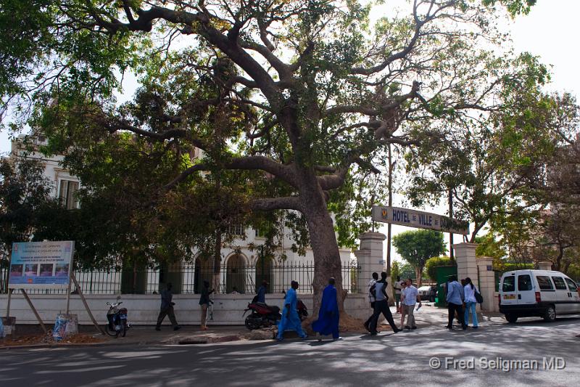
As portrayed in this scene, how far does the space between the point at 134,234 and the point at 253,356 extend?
8672 millimetres

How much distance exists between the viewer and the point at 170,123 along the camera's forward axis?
18188 mm

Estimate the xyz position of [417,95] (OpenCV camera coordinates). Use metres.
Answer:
(4.41, -3.39, 17.34)

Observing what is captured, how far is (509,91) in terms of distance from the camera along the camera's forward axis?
16578 mm

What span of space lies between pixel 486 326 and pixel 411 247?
62.2 meters

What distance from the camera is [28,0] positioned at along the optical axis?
12.3 meters

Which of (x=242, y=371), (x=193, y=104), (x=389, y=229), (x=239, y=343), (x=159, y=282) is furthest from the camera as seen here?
(x=389, y=229)

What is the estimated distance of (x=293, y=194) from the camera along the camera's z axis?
2130cm

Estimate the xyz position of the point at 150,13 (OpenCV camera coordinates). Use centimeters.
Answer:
(-441, -568, 1582)

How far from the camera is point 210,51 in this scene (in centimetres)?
1964

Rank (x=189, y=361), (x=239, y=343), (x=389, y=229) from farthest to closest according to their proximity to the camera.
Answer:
(x=389, y=229) → (x=239, y=343) → (x=189, y=361)

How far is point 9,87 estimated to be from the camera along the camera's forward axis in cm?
1359

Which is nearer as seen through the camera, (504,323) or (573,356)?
(573,356)

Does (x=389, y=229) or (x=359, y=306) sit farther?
(x=389, y=229)

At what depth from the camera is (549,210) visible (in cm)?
2847

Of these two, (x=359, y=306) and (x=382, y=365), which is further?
(x=359, y=306)

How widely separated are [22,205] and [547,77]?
18.6 m

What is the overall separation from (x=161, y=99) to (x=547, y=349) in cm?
1436

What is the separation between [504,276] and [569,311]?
8.98 feet

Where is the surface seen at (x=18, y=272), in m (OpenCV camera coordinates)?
(-8.48, 2.47, 15.65)

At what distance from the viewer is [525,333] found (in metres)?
13.3

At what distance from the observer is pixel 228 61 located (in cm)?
1884

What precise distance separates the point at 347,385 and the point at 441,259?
42.0m
